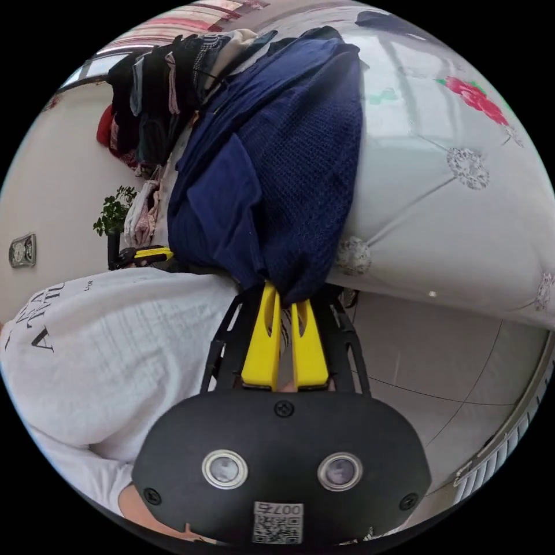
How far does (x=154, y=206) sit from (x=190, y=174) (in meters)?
0.756

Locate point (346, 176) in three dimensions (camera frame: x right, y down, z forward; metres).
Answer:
(0.055, -0.082, 0.104)

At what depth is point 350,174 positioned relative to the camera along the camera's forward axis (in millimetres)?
104

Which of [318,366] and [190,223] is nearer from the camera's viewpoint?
[318,366]

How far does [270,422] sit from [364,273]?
0.420 feet

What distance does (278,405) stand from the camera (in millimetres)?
44

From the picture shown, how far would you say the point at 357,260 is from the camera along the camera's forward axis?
12.3 cm

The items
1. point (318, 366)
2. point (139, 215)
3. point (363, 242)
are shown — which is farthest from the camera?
point (139, 215)

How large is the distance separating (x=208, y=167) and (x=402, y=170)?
1.091 feet

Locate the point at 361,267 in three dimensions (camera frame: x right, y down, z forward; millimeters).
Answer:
(71, -12, 124)

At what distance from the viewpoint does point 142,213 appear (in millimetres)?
727

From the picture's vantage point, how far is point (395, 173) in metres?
0.088

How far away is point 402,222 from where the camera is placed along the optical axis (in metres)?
0.095

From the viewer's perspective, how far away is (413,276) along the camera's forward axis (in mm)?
102

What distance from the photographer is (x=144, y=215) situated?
74.1 cm

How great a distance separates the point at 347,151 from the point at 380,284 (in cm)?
11.8

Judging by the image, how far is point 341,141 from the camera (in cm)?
10.2

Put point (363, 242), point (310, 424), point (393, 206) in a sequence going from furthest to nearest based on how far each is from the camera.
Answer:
point (363, 242) → point (393, 206) → point (310, 424)

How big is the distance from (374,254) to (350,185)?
58mm

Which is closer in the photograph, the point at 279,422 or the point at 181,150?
the point at 279,422

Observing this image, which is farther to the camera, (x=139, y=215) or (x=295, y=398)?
(x=139, y=215)

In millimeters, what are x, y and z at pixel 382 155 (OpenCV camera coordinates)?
(87, -102, 90)

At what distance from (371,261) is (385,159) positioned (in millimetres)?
87
